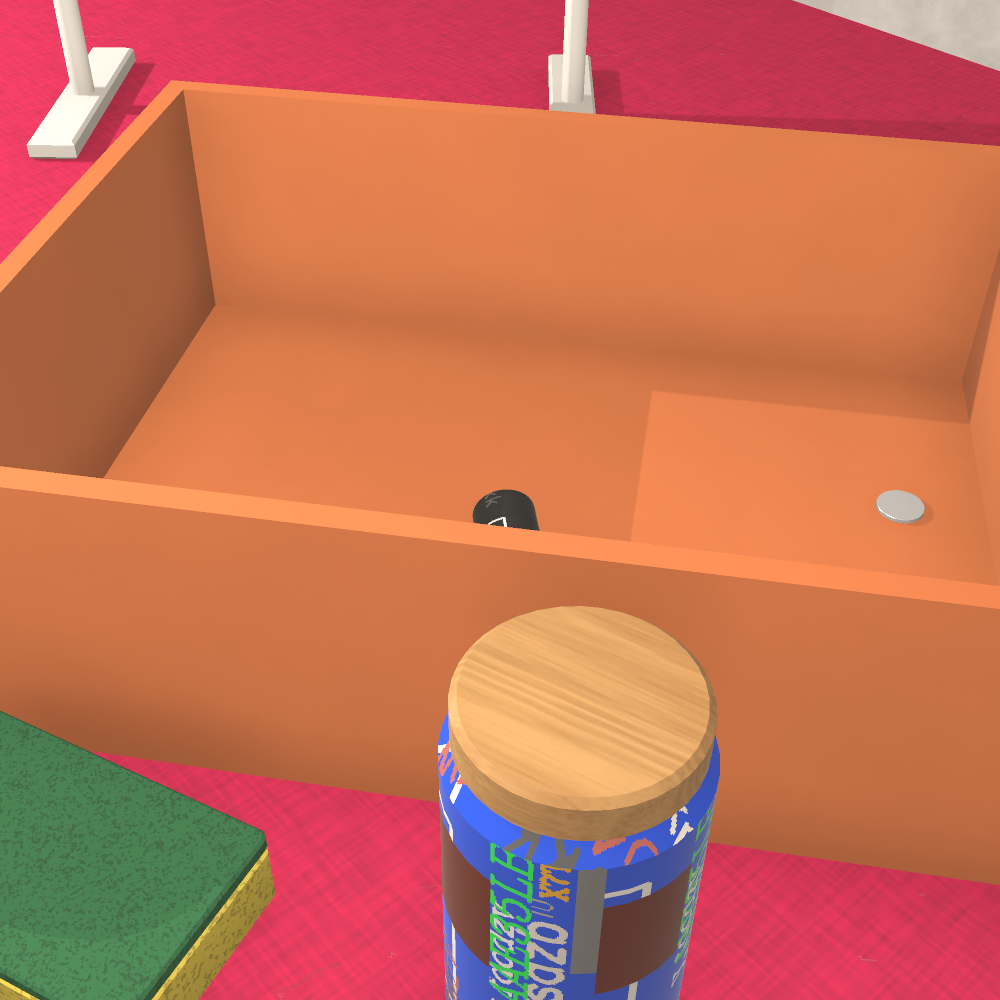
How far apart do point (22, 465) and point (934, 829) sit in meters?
0.35

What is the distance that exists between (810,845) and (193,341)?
397 mm

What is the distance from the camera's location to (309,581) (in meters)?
0.39

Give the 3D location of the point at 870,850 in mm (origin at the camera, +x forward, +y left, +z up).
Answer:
(426, -120, -114)

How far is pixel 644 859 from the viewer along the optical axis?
299mm

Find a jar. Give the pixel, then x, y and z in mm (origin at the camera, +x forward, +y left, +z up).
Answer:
(574,808), at (287, -16, -68)

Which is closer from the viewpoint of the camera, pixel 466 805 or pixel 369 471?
pixel 466 805

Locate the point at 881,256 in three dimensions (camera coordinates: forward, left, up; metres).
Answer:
(0.608, -0.177, 0.113)

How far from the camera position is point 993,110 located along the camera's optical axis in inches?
35.42

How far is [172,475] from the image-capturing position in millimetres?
580

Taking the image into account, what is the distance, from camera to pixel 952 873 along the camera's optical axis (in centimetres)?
42.6

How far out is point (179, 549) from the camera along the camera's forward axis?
392 mm

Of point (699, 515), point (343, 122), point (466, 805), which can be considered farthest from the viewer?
point (343, 122)

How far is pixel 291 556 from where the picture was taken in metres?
0.39

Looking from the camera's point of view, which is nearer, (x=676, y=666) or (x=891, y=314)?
(x=676, y=666)

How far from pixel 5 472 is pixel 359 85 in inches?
23.70

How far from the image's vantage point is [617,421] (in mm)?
614

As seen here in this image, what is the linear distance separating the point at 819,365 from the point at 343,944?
380 millimetres
